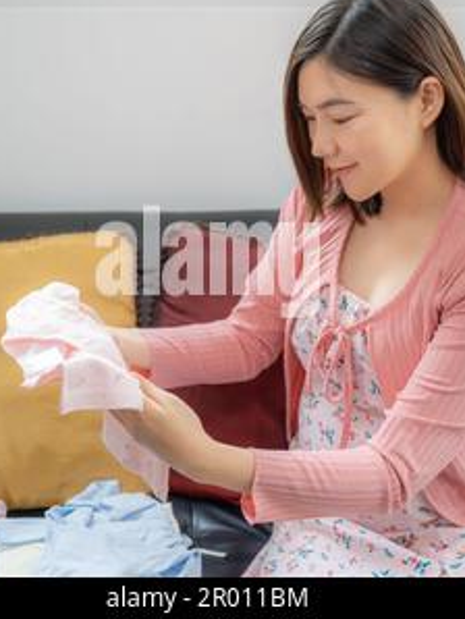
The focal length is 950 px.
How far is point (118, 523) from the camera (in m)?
1.312
